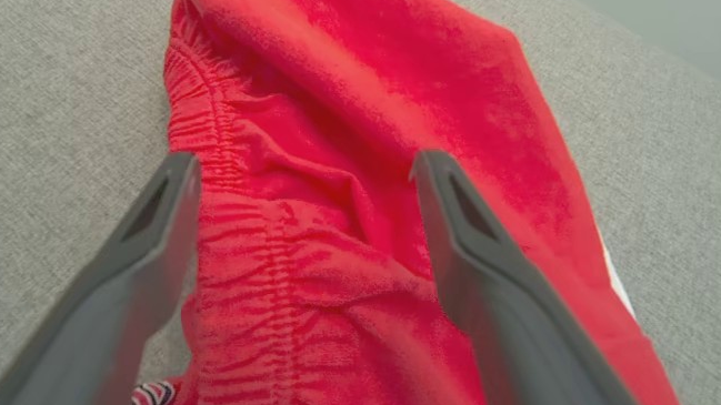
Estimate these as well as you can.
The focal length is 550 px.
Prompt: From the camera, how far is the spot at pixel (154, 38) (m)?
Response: Its depth is about 0.213 m.

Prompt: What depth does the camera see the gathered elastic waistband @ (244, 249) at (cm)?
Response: About 13.4 cm from the camera.

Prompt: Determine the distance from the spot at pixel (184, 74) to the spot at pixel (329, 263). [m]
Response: Somewhere around 0.080 m.

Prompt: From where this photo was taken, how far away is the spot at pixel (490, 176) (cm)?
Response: Close to 16.0 cm.

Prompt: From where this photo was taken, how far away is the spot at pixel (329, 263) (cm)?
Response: About 13.4 cm.

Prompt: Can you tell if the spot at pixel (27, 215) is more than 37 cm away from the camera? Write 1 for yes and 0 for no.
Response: 0

